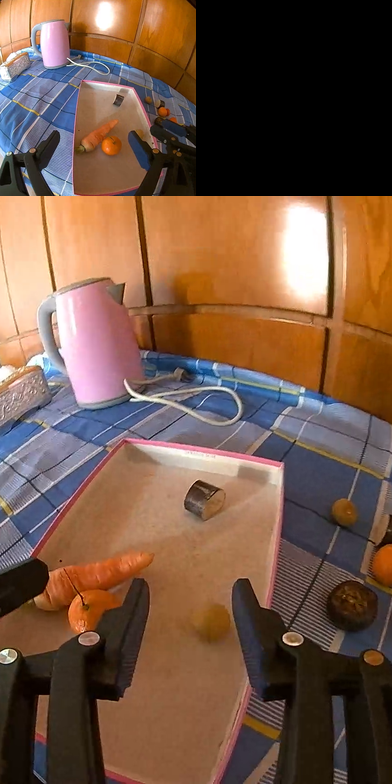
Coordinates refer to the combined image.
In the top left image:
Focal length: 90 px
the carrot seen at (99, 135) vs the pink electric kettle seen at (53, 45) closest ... The carrot
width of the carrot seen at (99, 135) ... 2.6 centimeters
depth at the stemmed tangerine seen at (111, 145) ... 15.7 centimeters
